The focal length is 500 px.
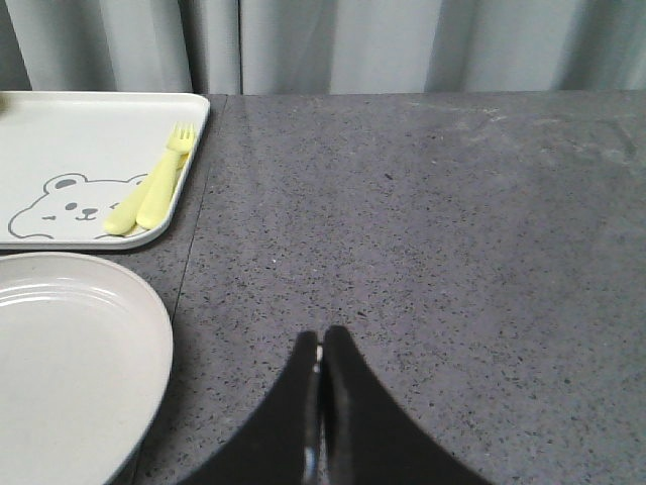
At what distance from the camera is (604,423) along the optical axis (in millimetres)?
275

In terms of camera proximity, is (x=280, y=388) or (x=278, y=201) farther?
(x=278, y=201)

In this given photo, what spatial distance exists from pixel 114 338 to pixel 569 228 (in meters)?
0.355

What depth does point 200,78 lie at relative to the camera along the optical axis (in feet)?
2.032

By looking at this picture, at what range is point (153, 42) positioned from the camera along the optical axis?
0.575 metres

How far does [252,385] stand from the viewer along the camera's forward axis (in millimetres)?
291

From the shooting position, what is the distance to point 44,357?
305mm

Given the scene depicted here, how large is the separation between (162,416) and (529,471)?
19.5 cm

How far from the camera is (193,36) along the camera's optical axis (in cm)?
59.3

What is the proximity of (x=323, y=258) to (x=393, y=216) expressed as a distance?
0.080 m

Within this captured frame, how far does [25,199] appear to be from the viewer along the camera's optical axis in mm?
427

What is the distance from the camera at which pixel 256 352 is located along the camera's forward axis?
0.310 meters

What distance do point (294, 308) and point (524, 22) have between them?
47.5cm

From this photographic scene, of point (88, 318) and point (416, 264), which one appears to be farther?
point (416, 264)

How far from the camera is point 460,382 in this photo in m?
0.294

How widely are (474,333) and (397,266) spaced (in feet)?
0.251

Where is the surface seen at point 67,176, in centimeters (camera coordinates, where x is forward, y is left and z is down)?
(45.6, 23.0, -5.0)

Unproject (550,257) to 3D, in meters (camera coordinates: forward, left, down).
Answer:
(0.384, -0.177, 0.020)

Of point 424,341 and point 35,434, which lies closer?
point 35,434

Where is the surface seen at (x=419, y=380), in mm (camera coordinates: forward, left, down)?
(295, -59, 88)

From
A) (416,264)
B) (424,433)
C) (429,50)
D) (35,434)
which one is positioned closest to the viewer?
(424,433)

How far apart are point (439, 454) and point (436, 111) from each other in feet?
1.826

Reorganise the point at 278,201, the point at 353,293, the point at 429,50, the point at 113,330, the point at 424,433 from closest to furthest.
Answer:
the point at 424,433, the point at 113,330, the point at 353,293, the point at 278,201, the point at 429,50
